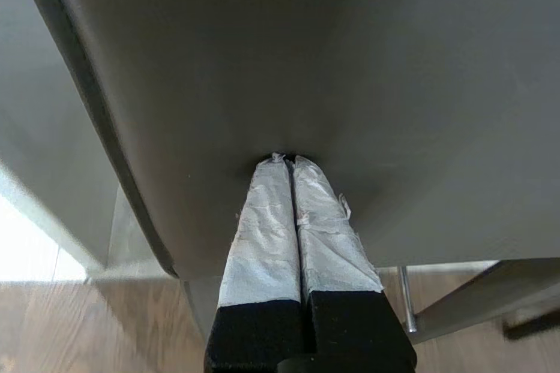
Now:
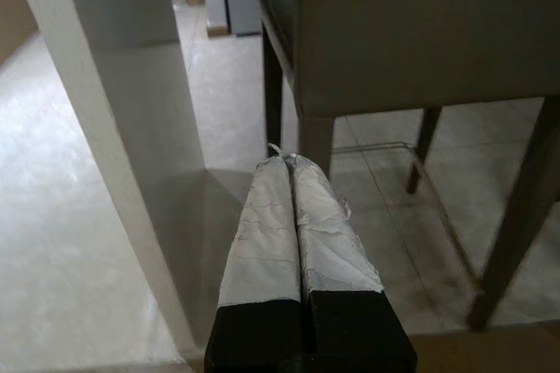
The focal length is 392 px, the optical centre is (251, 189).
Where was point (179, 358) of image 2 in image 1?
[86, 279]
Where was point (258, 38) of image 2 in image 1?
out of view
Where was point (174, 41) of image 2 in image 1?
out of view
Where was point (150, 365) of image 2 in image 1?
[55, 284]
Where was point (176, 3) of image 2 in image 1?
out of view
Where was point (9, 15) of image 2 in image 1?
out of view
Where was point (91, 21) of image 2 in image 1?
out of view
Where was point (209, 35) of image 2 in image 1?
out of view
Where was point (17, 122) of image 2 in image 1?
out of view
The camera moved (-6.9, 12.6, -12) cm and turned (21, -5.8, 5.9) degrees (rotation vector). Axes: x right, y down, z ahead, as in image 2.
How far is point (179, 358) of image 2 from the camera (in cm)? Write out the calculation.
Same point in image 1: (86, 279)
Lens distortion: small
With the camera's turn undone = (86, 279) rotated by (-21, 5.8, -5.9) degrees = (126, 463)
Parallax in y = 463 - 358 = 105 px
Pixels from centre = 463 - 189 = 274 px
Depth = (focal length · move down - pixels from centre · move ahead) / parallax = (392 · 12.6 - 274 · (-12)) / 105 = (4939.2 - (-3288)) / 105 = 8227.2 / 105 = 78.4 cm
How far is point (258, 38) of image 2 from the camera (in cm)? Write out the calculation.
Same point in image 1: out of view, so can't triangulate
Depth ≈ 205.9 cm
